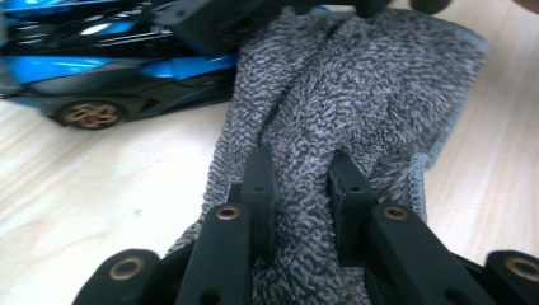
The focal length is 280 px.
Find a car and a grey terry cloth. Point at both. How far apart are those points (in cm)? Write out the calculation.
Car: pixel (99, 66), depth ~ 10.1 cm
Grey terry cloth: pixel (352, 84), depth ~ 9.3 cm
Gap across the image ~ 9.1 cm
Depth gap = 10.1 - 9.3 = 0.8 cm
Straight-line distance = sqrt(gap across the image**2 + depth gap**2) = sqrt(9.1**2 + 0.8**2) = 9.1 cm
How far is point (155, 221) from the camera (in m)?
0.110
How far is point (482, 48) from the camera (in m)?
0.093
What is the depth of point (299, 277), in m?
0.073
